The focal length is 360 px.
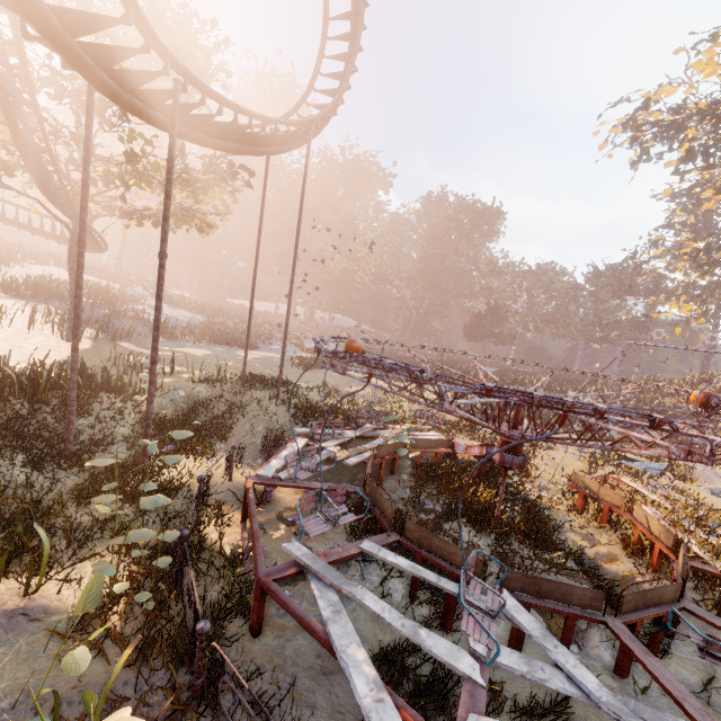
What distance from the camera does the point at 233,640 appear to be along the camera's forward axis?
206 inches

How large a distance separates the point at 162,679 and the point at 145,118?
36.1 feet

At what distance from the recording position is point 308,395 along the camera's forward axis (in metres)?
17.0

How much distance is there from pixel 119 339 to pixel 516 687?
25.7 meters

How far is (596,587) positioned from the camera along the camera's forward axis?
7473 millimetres

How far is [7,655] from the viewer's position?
4.55 metres

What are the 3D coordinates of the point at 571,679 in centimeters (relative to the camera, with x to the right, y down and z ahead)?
(251, 380, 429)

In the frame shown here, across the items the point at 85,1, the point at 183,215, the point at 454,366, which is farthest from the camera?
the point at 454,366

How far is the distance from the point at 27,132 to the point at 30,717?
19.4m

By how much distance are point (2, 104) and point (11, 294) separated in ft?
49.5

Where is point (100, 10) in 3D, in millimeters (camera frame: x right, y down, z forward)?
(-12189, -16420, 16922)

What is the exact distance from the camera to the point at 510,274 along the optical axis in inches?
2512

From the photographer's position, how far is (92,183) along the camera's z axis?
17.2m

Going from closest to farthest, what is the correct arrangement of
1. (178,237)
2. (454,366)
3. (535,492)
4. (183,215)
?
(535,492), (183,215), (454,366), (178,237)

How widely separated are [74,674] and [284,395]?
1443 cm

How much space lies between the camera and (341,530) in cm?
812

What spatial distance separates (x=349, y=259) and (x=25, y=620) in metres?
69.6

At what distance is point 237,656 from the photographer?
497cm

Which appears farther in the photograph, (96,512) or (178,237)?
(178,237)

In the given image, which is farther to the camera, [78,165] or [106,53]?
[78,165]

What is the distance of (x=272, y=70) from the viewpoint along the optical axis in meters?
57.0

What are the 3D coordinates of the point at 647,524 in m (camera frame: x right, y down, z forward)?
(6.78, 3.88, 8.52)

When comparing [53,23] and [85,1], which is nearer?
[53,23]
